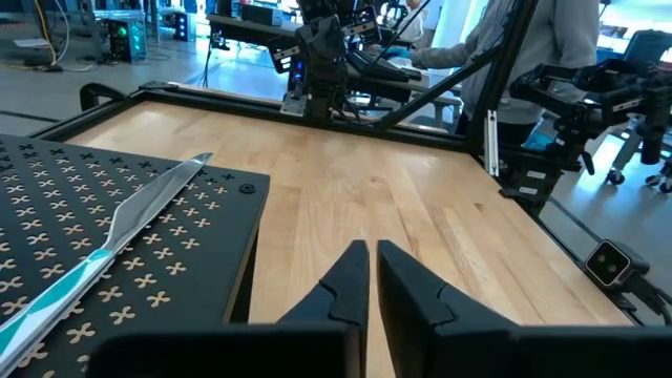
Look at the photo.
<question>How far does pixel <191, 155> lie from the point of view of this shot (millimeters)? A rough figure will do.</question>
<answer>522</answer>
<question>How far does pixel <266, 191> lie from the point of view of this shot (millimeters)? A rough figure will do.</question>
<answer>195</answer>
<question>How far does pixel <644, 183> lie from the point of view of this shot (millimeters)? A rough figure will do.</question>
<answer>3627</answer>
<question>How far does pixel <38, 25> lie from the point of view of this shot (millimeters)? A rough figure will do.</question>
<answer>3710</answer>
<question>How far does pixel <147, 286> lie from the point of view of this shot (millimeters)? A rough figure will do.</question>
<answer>119</answer>
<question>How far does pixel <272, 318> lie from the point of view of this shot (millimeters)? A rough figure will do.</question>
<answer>284</answer>
